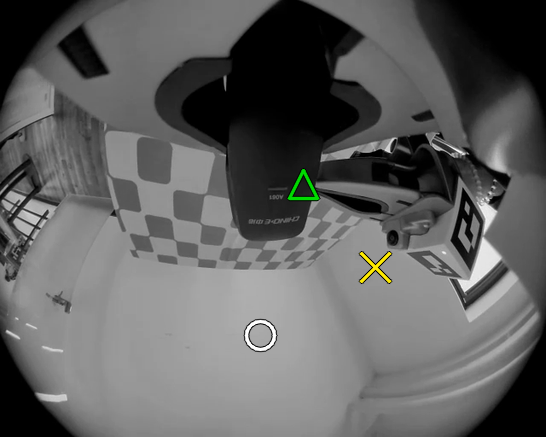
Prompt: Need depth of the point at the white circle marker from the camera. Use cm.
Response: 73.5 centimeters

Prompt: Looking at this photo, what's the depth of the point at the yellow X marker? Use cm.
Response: 101.5 centimeters

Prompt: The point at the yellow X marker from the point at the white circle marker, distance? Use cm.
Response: 118.0 centimeters

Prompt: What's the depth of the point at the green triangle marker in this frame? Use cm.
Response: 8.5 centimeters

